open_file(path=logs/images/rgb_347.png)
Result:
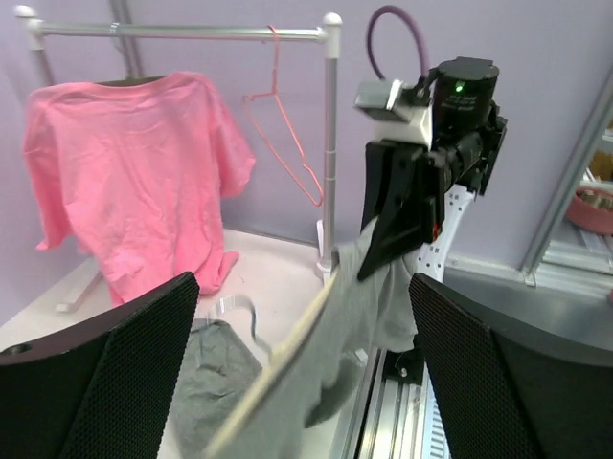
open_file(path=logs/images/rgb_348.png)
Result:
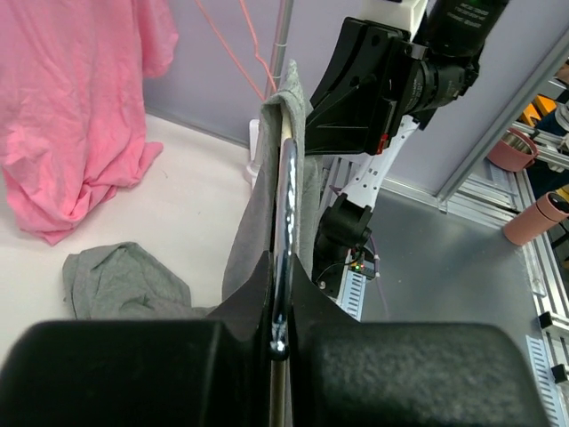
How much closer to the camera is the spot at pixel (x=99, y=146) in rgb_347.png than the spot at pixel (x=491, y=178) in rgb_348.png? 39.3 centimetres
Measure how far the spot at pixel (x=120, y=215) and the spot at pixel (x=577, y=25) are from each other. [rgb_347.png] ~85.1 centimetres
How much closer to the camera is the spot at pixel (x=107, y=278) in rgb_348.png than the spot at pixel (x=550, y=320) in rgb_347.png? 21.8 centimetres
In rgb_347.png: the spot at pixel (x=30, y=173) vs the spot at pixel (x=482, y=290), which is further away the spot at pixel (x=482, y=290)
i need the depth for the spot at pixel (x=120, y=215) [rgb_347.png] ~66.5 centimetres
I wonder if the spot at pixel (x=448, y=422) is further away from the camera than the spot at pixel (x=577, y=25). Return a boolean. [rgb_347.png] false
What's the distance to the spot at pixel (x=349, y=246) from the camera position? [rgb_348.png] ~60.9 centimetres
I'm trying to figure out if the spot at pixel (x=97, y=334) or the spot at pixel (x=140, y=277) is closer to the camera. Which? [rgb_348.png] the spot at pixel (x=97, y=334)
